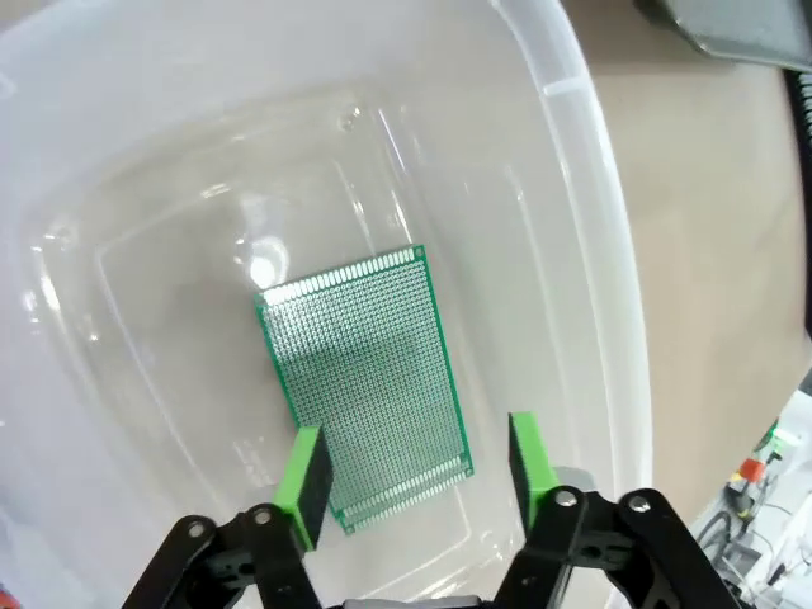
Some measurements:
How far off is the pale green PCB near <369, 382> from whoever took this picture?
21.8 cm

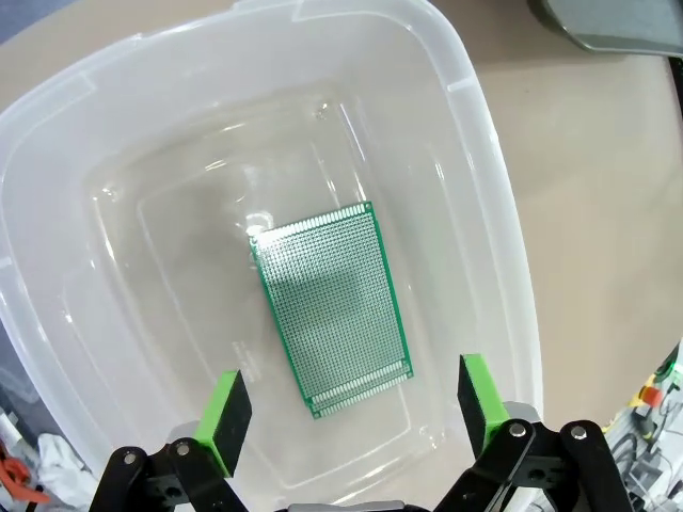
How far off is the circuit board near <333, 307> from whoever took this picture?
25.2 cm

